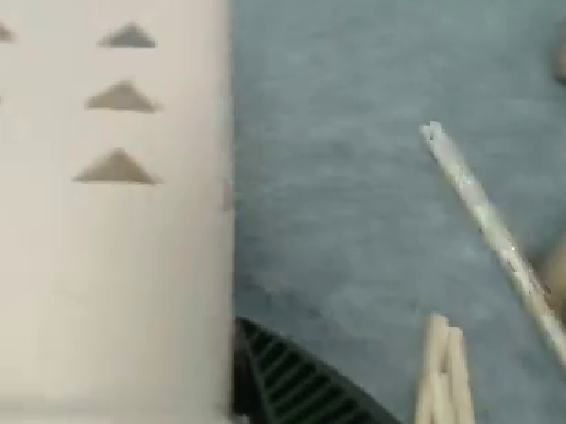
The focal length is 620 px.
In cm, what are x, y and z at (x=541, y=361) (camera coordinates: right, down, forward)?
(10.4, 6.0, 24.8)

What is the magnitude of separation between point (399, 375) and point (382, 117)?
0.131 meters

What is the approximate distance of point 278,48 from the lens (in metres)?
0.325

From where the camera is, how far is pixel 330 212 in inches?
10.81

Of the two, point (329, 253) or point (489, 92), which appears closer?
point (329, 253)

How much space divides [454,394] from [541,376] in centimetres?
3.9

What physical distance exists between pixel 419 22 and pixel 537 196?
0.398 ft

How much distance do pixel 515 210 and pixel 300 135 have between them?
10.6 centimetres

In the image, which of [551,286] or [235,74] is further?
[235,74]

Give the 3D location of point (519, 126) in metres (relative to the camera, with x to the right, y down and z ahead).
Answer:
(0.120, -0.043, 0.315)

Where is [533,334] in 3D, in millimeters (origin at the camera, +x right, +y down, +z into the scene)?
(103, 50, 254)

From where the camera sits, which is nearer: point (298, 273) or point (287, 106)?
point (298, 273)

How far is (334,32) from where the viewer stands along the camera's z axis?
33.6cm

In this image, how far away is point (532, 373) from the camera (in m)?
0.244

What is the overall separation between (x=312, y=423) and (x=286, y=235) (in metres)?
0.172

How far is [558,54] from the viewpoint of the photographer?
0.348m

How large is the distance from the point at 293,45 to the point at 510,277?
160 mm

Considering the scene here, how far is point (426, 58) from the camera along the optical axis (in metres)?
0.334

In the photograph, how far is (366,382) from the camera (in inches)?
9.24

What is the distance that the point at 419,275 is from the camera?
10.33 inches

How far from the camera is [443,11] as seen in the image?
35.6cm
